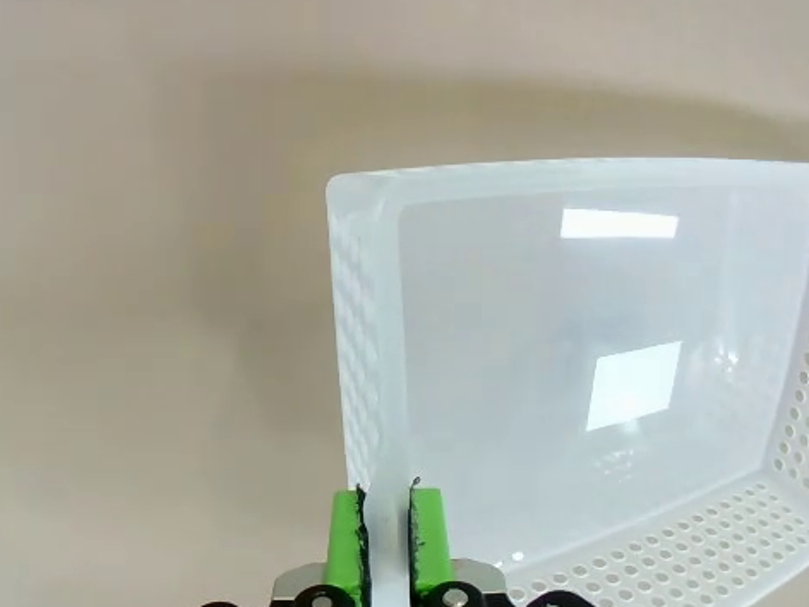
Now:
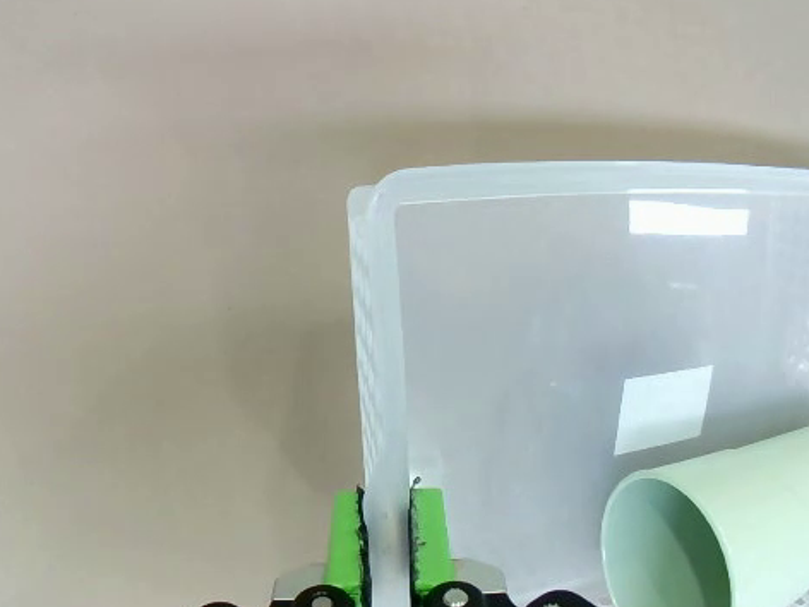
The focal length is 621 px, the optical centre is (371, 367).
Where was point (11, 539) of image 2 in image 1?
[208, 527]
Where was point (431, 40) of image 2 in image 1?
[725, 125]
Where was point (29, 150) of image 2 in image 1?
[350, 136]
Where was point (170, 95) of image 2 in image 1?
[515, 119]
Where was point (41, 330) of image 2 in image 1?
[321, 323]
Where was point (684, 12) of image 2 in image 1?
out of view
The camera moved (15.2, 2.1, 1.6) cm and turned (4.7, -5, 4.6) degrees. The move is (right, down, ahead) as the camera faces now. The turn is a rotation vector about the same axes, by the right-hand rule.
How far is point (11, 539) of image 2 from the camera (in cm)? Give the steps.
Match in image 1: (208, 527)
Lens distortion: too large to triangulate
Depth ≈ 30.1 cm
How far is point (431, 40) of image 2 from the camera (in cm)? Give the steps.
Match in image 1: (725, 125)
Lens distortion: too large to triangulate
Depth ≈ 21.7 cm
